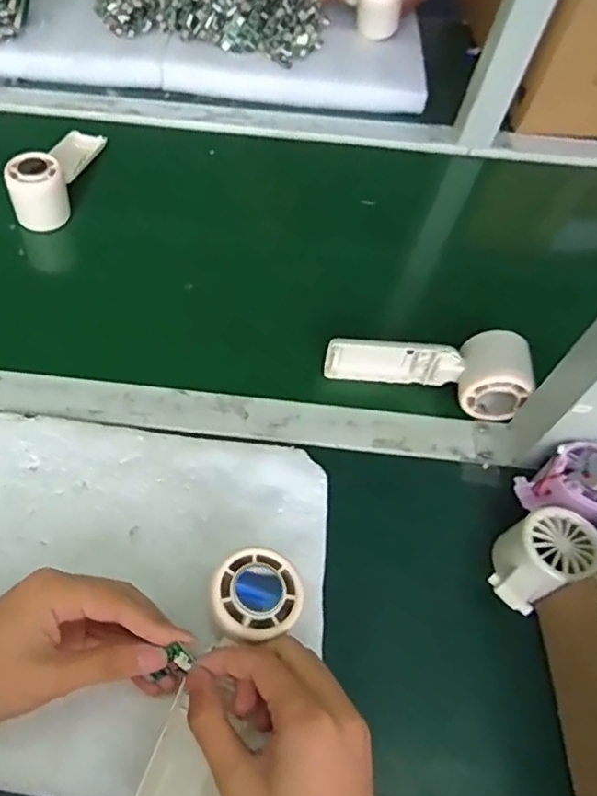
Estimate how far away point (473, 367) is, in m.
0.461
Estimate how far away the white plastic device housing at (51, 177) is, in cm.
61.6
